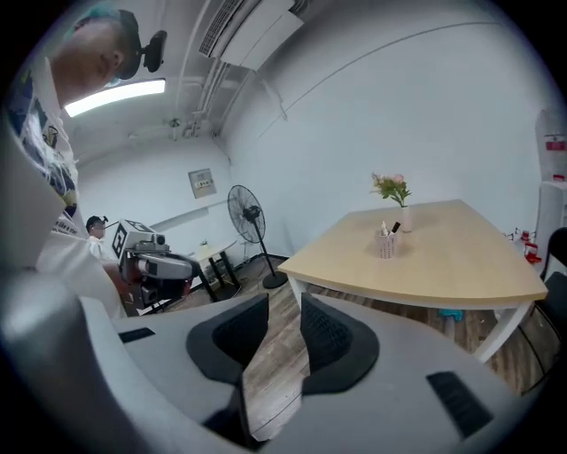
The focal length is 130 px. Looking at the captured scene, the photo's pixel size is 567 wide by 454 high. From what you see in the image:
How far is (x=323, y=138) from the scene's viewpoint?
3.843ft

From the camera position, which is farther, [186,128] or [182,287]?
[186,128]

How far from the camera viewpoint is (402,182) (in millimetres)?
474

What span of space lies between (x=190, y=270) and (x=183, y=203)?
106.31 inches

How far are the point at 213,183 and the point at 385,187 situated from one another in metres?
2.879

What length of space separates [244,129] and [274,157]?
89.5 cm

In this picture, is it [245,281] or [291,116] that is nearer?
[291,116]

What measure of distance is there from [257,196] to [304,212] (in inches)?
41.09

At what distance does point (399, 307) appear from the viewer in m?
0.813

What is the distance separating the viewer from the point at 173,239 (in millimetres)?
2027

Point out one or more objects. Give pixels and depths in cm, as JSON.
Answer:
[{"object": "pen holder", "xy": [385, 242], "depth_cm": 40.4}]

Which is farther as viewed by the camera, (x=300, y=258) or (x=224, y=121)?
(x=224, y=121)

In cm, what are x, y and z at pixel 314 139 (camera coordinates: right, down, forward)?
(31.5, -91.3, 124.0)

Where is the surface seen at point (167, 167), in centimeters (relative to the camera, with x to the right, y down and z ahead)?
(-221.1, -112.9, 192.4)

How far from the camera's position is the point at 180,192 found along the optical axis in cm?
210.7

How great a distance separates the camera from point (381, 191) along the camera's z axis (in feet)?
1.865

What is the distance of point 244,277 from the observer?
2.277 metres

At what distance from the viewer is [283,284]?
1783 millimetres
